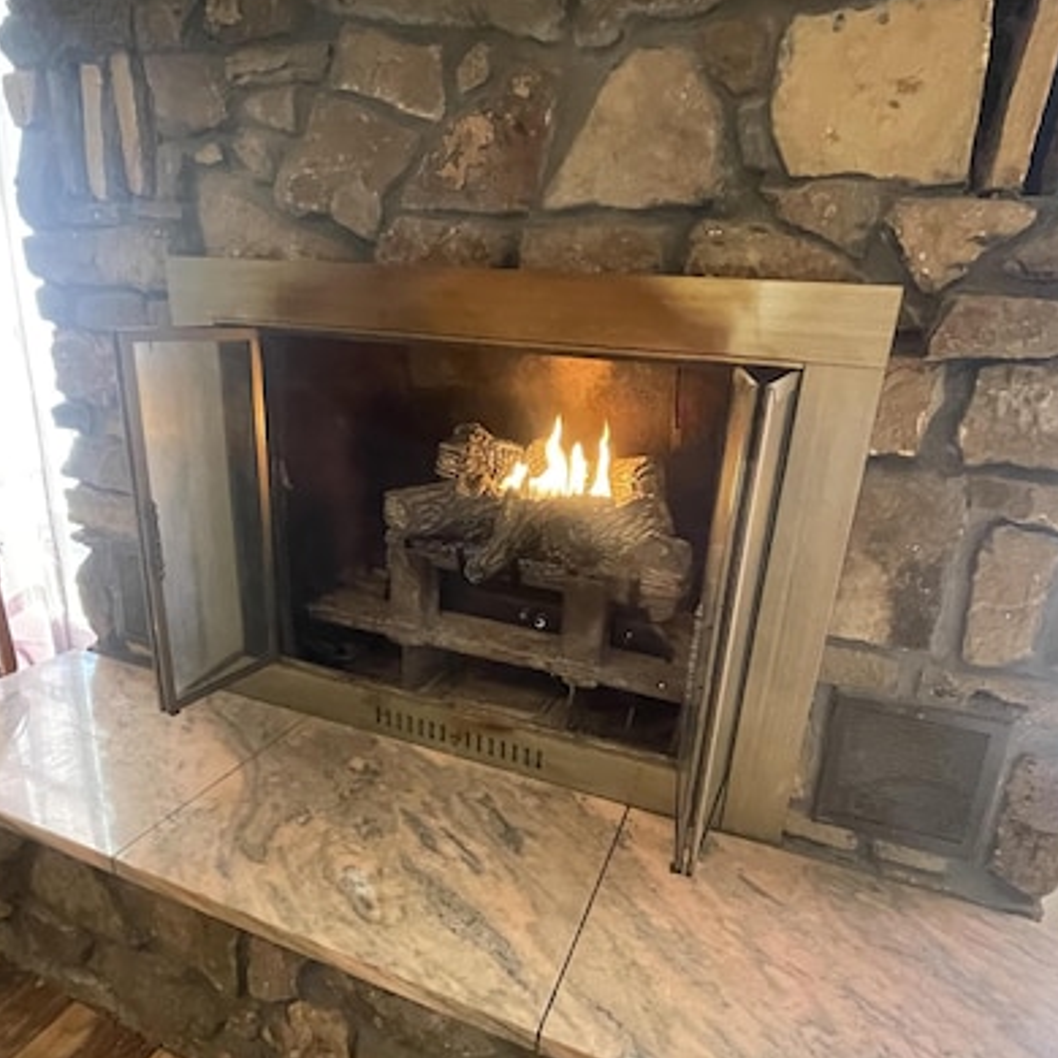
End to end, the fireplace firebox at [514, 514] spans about 1.07 meters.
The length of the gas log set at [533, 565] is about 0.57 meters.
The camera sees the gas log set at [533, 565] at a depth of 1.35 meters.
